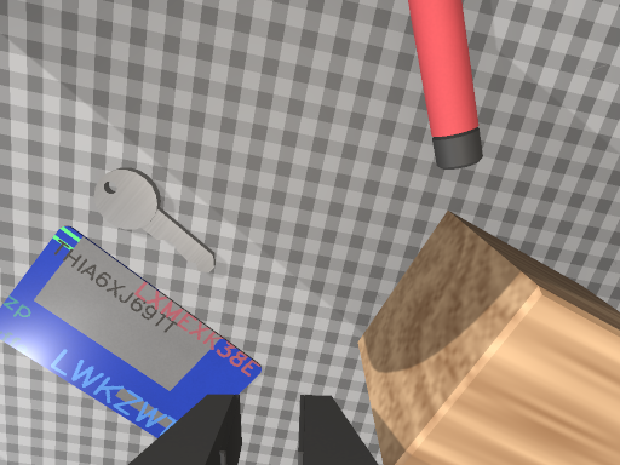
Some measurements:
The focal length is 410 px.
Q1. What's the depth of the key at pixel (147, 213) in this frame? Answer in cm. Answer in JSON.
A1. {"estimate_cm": 13.0}

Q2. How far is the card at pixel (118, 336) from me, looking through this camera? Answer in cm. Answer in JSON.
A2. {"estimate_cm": 14.8}

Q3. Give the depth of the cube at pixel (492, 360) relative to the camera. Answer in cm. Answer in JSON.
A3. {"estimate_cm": 8.6}

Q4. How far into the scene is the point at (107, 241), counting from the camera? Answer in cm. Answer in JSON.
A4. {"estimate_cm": 13.7}

